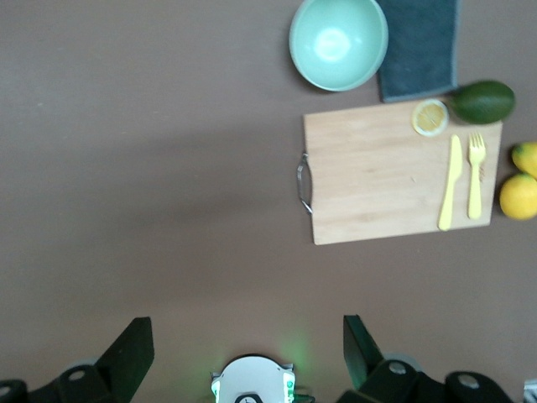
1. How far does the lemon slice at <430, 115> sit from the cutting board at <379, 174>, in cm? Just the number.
12.2
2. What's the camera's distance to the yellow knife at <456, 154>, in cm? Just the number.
55.0
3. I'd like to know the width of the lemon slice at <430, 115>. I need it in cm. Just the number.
5.9
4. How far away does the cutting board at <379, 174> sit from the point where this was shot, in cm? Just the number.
56.0
